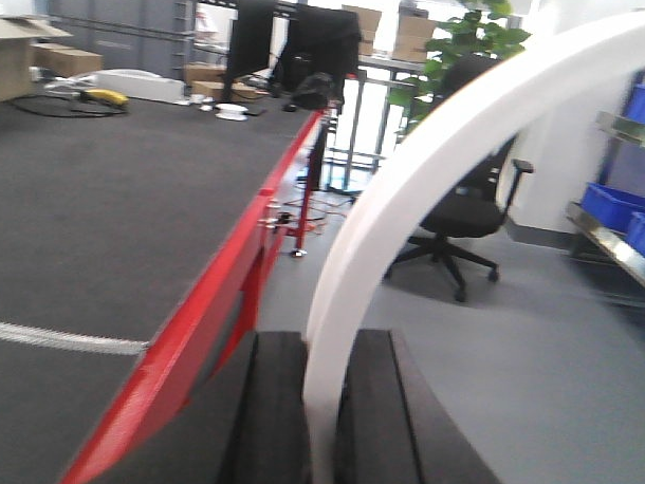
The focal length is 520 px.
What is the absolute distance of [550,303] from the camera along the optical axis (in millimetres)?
2475

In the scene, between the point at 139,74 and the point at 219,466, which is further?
the point at 139,74

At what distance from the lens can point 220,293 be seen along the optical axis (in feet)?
2.54

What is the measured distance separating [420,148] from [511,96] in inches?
0.64

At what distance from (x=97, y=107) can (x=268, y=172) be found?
67.7 cm

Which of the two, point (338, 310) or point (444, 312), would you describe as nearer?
point (338, 310)

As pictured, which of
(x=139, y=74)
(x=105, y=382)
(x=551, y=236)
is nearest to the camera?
(x=105, y=382)

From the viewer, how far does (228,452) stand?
0.244ft

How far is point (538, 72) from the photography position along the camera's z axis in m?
0.08

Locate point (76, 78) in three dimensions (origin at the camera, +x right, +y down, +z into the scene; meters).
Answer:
(-0.864, -0.575, 1.805)

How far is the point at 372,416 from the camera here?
0.08 m

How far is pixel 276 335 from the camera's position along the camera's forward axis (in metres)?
0.11

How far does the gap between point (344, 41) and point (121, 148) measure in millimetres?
1299

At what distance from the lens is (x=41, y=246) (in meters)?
0.80

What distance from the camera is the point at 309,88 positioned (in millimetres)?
2084

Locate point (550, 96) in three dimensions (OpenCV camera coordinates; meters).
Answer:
(0.036, -0.023, 0.083)

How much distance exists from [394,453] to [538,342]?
227.6cm
